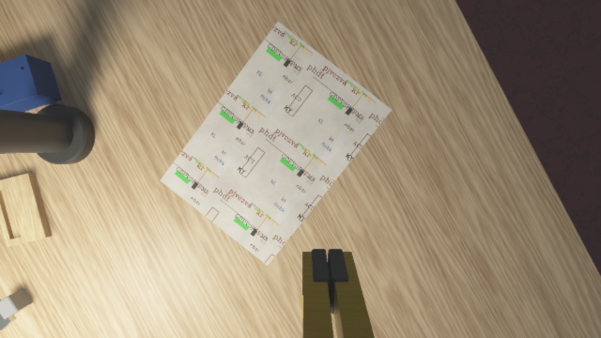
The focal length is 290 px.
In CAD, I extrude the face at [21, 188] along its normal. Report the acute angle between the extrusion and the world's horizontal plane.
About 90 deg.
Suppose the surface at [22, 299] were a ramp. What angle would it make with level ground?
About 90 deg.
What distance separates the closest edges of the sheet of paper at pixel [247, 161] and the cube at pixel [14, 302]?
About 0.29 meters.
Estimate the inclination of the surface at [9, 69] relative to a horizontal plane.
About 0 deg.
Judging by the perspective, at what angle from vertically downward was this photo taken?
About 4 deg.
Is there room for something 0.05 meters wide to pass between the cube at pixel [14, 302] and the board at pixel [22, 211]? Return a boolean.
True
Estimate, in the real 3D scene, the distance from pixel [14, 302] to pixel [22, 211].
About 0.14 meters.
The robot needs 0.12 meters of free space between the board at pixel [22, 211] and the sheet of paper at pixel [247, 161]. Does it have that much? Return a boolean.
True
